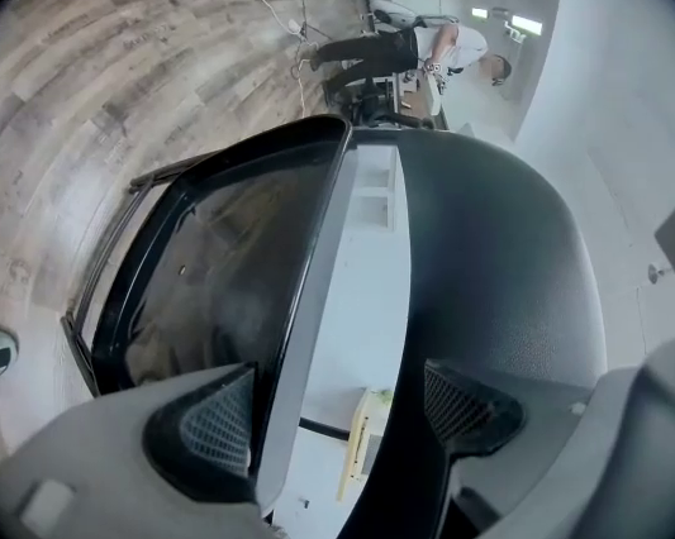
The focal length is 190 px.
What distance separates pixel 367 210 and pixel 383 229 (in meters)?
0.298

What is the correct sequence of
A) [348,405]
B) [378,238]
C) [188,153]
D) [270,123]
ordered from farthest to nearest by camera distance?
[378,238] → [348,405] → [270,123] → [188,153]

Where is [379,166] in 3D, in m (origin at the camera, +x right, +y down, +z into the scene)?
(0.523, -1.309, 2.215)

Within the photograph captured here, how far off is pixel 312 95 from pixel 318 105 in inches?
6.13

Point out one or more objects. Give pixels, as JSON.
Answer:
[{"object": "backrest", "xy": [495, 267]}, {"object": "tipped-up seat", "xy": [231, 254]}]

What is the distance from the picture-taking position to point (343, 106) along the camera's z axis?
87.55 inches

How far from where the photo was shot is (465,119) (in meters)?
2.191

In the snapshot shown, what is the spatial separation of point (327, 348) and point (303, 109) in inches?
81.99

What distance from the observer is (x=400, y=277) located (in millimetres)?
1681

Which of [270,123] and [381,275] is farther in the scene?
[381,275]

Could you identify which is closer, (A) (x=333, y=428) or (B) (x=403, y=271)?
(A) (x=333, y=428)

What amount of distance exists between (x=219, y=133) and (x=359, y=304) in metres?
1.559

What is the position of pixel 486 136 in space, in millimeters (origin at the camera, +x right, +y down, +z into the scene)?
(1776, -1611, 1647)

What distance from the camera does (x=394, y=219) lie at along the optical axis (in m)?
1.647

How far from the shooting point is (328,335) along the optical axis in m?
1.649

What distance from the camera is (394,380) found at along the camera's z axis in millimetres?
1394

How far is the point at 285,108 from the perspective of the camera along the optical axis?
1117mm

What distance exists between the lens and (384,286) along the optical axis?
168.8 cm
